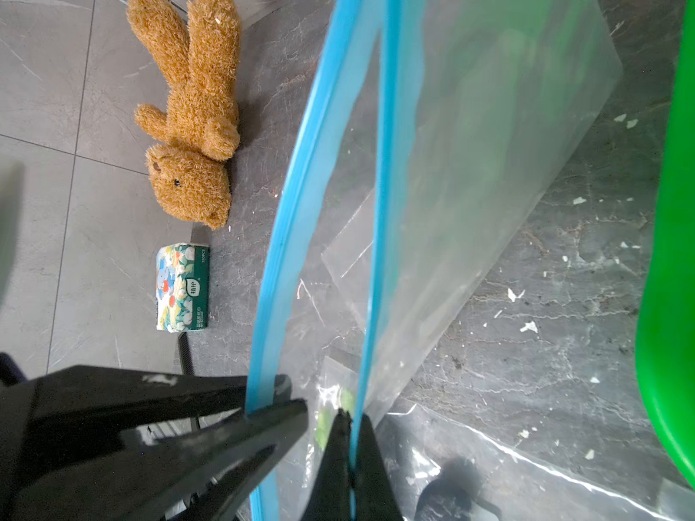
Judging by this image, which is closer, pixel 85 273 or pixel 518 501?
pixel 518 501

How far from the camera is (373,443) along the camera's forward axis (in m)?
0.077

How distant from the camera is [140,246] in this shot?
23.68 inches

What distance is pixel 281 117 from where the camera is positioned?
421 mm

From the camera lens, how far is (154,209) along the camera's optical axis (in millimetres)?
610

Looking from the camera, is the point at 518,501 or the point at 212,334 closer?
the point at 518,501

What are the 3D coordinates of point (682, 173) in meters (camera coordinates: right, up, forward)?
(0.121, 0.029, 0.102)

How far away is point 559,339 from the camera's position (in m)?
0.200

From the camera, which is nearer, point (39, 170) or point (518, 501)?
point (518, 501)

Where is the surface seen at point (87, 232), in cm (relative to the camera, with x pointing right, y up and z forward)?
(-46.9, 4.8, 53.8)

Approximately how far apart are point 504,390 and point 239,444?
200 millimetres

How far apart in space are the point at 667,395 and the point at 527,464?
0.459 ft

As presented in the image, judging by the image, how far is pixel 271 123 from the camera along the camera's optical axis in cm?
43.6

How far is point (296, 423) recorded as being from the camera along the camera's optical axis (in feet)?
0.387

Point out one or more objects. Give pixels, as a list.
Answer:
- zip-top bag [473, 157]

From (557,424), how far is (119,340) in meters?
0.727

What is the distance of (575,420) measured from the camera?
0.191 m

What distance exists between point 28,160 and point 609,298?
75.3 cm
